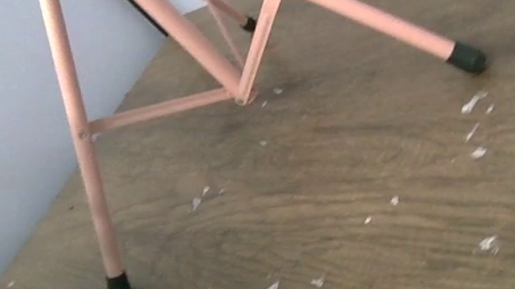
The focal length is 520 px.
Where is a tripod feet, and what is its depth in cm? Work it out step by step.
Location: (465, 57)
Endpoints: (452, 51), (486, 67)
Apparent size = √((486 - 452)² + (67 - 51)²) = 38 px
True size ≈ 2.7 cm
Distance = focal length · true size / apparent size = 520 · 2.7 / 38 = 36.9 cm
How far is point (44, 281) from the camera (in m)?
0.585
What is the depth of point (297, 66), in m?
0.543
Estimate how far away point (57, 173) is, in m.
0.796
